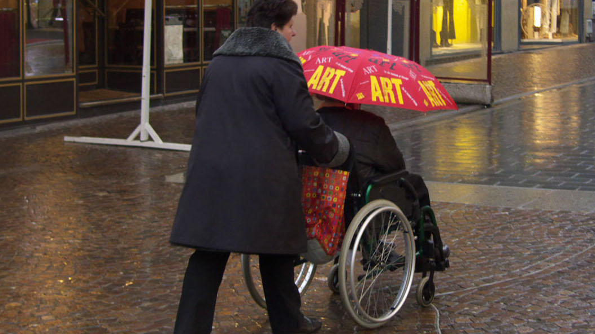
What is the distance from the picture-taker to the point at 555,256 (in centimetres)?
695

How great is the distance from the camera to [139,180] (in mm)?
9668

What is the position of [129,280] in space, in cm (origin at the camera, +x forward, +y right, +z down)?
(653, -93, 63)

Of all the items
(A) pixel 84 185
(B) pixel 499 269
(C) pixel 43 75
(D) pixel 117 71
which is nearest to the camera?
(B) pixel 499 269

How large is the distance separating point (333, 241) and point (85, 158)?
5781 millimetres

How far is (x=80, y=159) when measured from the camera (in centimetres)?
1071

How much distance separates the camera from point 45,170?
1015 centimetres

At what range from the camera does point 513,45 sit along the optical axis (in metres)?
25.1

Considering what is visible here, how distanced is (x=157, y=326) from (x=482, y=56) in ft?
31.9

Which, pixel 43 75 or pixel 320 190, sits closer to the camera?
pixel 320 190

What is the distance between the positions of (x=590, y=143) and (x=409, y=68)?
6.26 m

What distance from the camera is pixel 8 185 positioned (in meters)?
9.45

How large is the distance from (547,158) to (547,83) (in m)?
7.05

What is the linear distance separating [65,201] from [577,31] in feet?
69.0

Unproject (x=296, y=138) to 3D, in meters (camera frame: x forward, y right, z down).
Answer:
(4.99, 0.00, -0.12)

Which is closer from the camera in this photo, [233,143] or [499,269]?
[233,143]

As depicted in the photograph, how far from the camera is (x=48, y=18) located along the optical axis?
42.2 feet

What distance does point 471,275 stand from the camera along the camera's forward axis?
21.6 ft

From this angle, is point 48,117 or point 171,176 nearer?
point 171,176

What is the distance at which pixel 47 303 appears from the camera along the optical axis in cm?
609

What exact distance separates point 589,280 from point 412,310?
112 cm

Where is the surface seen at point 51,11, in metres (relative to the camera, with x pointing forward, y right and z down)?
(12.90, -2.69, -1.71)

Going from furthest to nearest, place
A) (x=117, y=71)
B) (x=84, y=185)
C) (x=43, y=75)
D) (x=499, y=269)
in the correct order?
1. (x=117, y=71)
2. (x=43, y=75)
3. (x=84, y=185)
4. (x=499, y=269)
